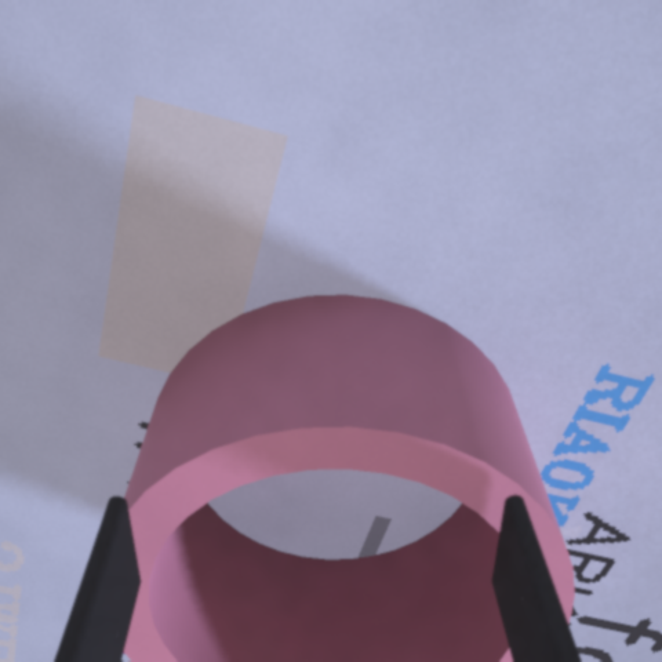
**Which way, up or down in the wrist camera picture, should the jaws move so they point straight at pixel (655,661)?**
Down.

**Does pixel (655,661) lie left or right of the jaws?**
Right.

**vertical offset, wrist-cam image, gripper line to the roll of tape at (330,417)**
Up: 2.4 cm.

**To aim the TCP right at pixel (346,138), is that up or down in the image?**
Up.

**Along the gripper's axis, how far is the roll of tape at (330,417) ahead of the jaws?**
0.6 cm.

